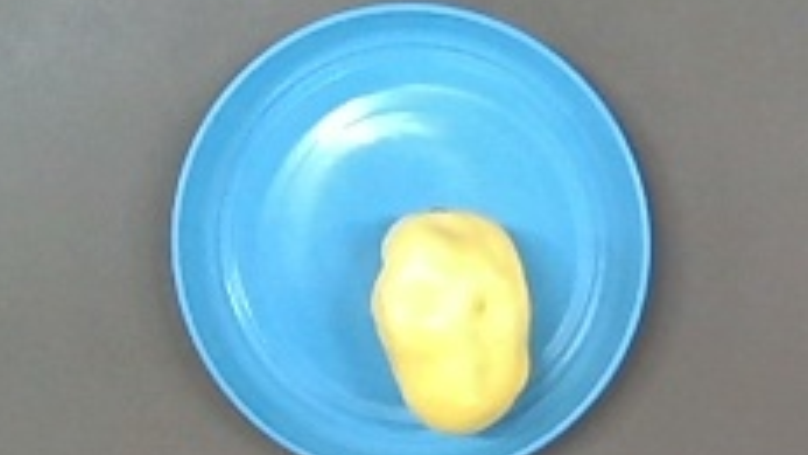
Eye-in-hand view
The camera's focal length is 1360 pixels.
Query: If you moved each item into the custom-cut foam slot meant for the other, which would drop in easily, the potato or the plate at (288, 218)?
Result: The potato
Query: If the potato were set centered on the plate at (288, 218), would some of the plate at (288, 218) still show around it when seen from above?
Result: Yes
